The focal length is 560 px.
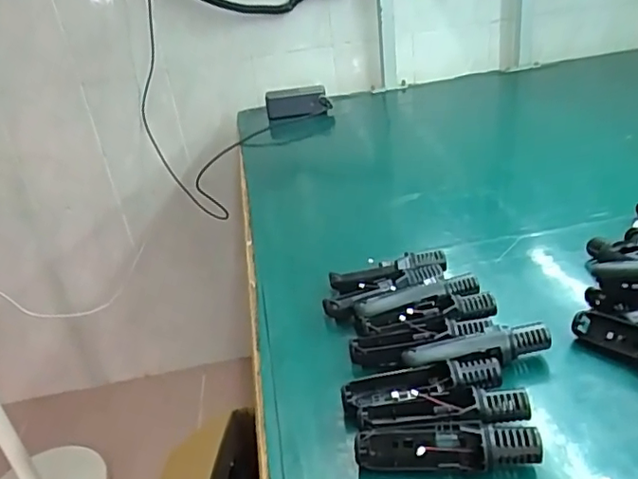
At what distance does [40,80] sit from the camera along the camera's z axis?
135.1 centimetres

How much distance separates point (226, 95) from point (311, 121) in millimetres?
252

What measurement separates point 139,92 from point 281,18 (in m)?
0.376

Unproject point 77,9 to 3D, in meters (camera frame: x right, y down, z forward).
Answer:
(-0.539, -0.512, 1.244)

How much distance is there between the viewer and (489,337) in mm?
457

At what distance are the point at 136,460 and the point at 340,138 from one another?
1148 millimetres

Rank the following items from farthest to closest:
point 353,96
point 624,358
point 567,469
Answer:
point 353,96
point 624,358
point 567,469

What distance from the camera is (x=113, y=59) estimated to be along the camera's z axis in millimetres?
1276

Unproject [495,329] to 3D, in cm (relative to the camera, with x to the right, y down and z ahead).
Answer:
(14.7, 7.5, 46.1)

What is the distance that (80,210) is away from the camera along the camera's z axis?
1481mm

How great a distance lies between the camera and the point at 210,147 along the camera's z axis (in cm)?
128.6

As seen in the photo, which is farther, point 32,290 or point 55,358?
point 55,358

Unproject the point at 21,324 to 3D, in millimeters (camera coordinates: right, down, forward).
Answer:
(-897, 257, 1695)

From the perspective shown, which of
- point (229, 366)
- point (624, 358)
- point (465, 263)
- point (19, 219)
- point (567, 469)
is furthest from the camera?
point (229, 366)

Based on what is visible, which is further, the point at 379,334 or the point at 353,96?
the point at 353,96

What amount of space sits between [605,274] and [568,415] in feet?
0.473

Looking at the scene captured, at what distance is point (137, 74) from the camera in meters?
1.276

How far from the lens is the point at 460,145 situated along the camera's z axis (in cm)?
129.7

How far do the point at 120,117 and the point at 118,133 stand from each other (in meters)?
0.046

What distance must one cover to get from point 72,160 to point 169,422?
804 millimetres

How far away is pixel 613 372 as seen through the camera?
445 mm

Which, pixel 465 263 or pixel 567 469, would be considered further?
pixel 465 263

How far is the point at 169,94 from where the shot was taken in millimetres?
1301
